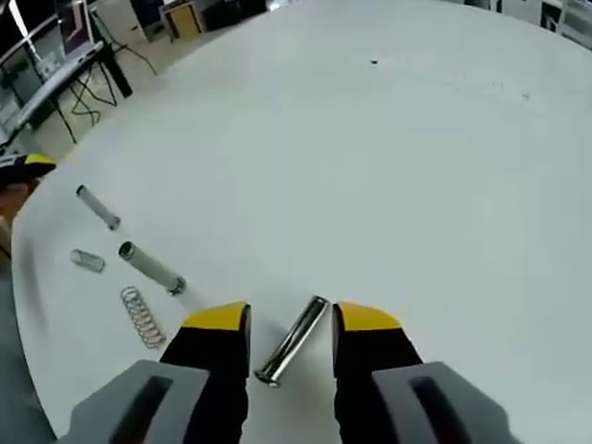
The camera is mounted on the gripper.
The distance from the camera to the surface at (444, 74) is 26.5 cm.
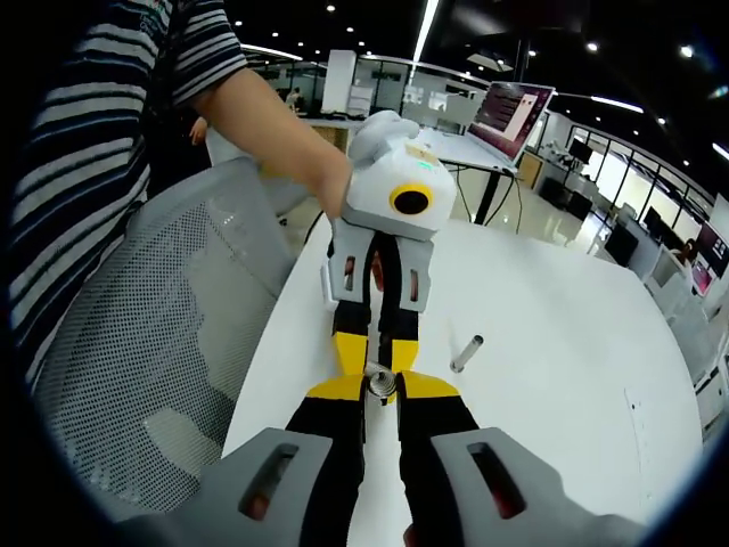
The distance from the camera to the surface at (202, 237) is 21.7 cm.
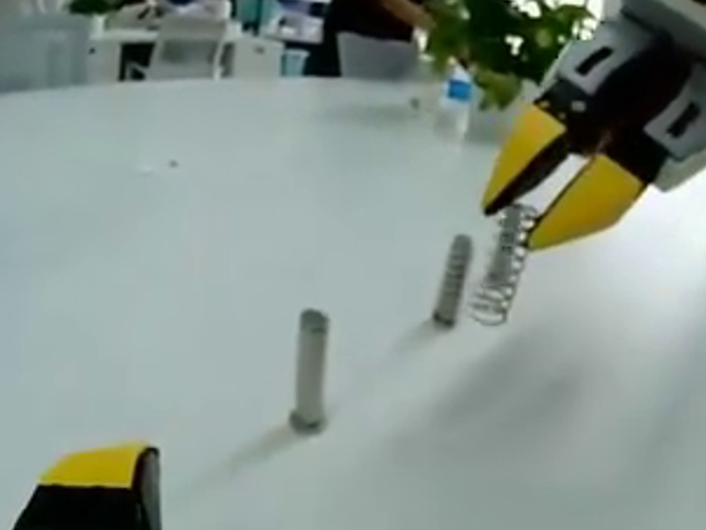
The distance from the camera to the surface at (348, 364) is 26.1 cm.
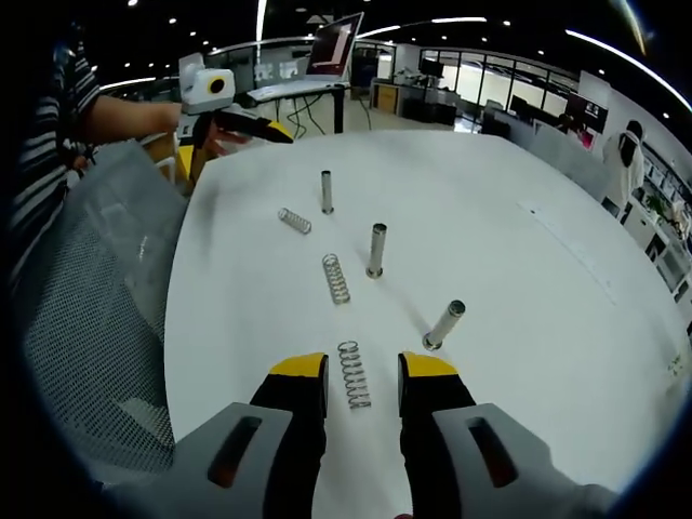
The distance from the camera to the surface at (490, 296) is 20.4 cm.
